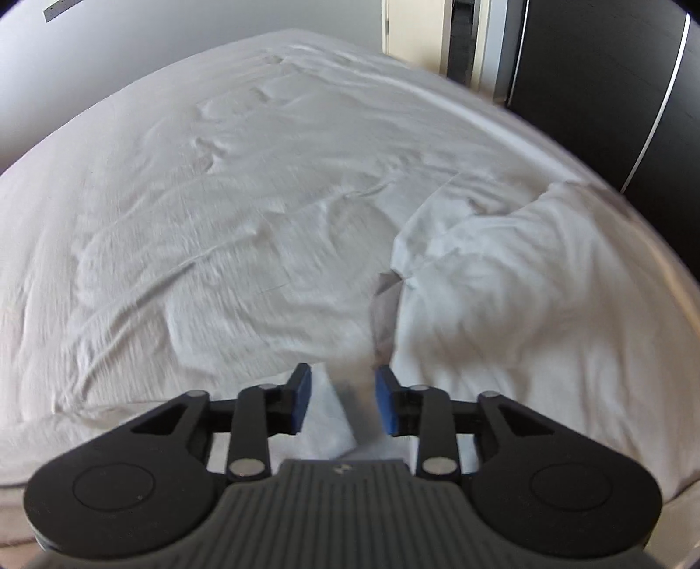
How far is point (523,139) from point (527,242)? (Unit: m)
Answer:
0.293
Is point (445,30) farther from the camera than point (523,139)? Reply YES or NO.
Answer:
YES
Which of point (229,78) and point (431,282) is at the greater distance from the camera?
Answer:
point (229,78)
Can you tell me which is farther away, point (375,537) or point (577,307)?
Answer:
point (577,307)
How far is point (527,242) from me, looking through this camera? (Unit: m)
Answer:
0.184
